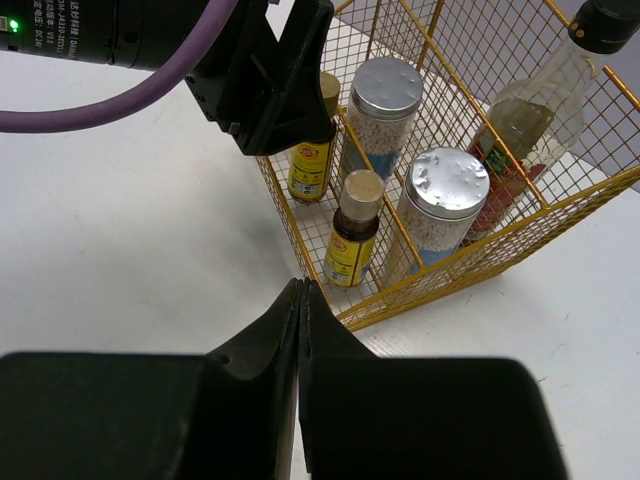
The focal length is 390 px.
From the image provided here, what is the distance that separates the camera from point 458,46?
51.2 centimetres

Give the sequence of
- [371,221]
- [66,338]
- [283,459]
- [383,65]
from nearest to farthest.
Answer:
[283,459] < [371,221] < [383,65] < [66,338]

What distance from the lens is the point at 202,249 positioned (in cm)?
45.0

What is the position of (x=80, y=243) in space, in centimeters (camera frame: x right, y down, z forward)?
(-27.8, -0.3, 45.0)

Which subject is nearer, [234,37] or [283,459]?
[283,459]

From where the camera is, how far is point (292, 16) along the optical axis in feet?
0.680

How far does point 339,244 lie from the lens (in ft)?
1.040

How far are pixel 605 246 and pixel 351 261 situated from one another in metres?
0.341

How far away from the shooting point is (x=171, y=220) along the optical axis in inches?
18.30

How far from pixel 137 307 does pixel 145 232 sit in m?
0.090

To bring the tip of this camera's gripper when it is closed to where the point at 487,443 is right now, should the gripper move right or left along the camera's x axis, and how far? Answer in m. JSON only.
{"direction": "right", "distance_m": 0.019}

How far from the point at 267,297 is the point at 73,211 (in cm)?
26.1

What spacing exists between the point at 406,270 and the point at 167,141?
0.363 meters

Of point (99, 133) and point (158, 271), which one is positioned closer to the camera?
point (158, 271)

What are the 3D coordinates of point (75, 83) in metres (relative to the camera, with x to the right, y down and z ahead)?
(-0.346, -0.230, 0.547)

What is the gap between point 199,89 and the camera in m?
0.247

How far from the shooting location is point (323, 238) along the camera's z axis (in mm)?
459

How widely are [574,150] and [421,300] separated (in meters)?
0.320

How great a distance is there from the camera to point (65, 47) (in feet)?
0.587

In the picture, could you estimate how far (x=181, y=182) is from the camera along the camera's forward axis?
486 millimetres

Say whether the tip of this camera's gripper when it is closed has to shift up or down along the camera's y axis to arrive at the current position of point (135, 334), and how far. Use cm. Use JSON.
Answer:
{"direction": "down", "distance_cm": 7.7}

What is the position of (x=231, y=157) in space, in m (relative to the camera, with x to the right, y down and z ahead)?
(-0.114, -0.113, 0.502)

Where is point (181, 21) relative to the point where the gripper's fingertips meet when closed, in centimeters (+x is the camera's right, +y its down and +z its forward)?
(-6.3, -12.9, 4.4)

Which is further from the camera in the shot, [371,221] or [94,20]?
[371,221]

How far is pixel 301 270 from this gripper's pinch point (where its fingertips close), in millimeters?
294

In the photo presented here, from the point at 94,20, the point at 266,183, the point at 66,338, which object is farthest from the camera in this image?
the point at 266,183

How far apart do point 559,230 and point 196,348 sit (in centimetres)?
36.1
